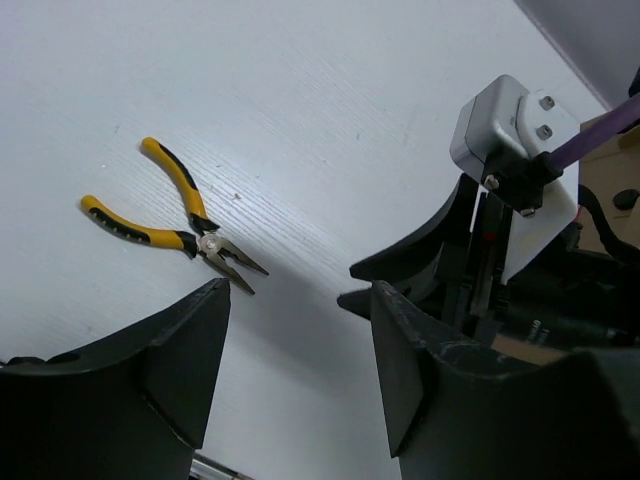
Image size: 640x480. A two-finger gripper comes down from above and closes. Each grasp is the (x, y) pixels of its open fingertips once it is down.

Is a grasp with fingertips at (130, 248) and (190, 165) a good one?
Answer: Yes

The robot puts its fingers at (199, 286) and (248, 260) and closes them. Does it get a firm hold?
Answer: No

